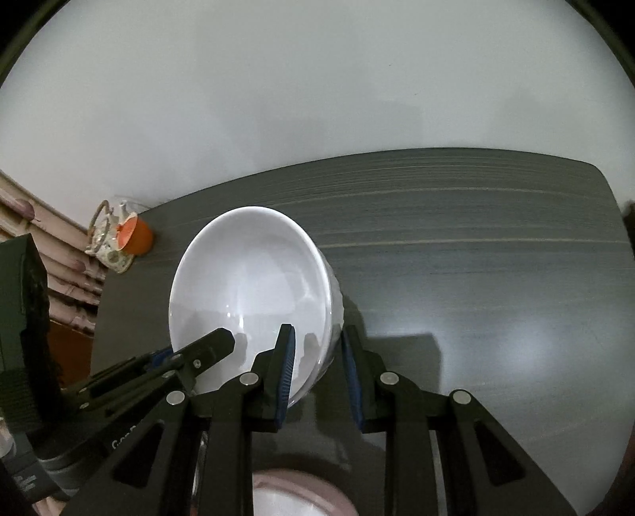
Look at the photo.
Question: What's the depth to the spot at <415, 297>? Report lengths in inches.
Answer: 9.2 in.

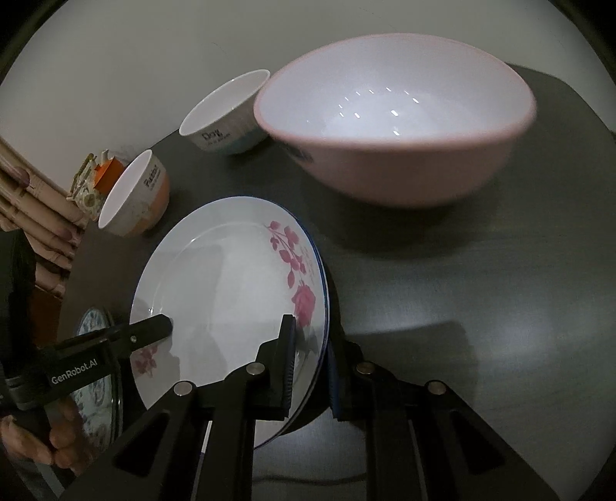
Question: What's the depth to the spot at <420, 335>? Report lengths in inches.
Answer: 4.4 in.

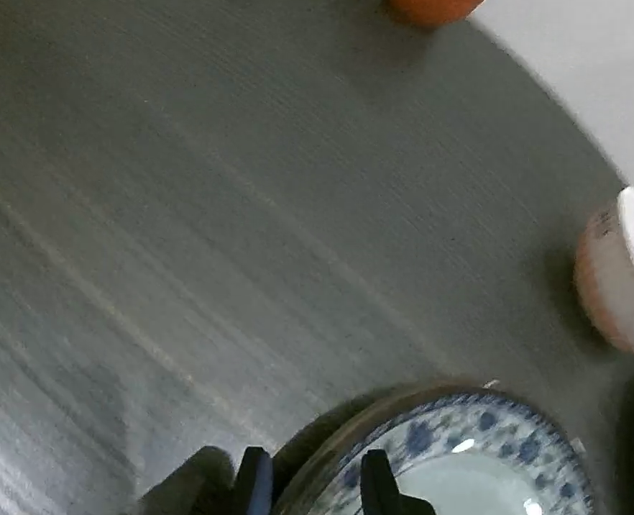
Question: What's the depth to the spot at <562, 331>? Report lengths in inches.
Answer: 9.4 in.

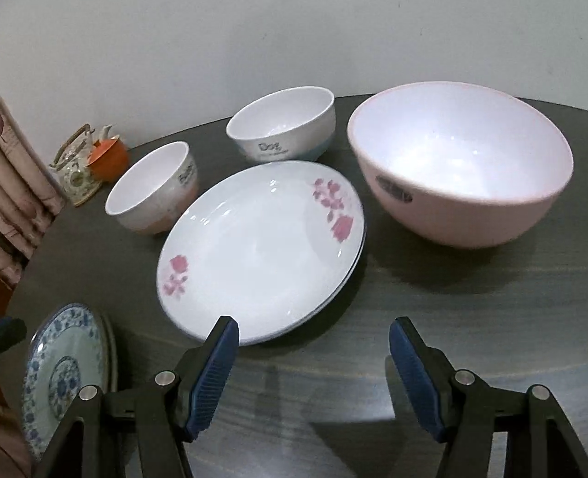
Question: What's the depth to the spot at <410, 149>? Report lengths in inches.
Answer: 8.0 in.

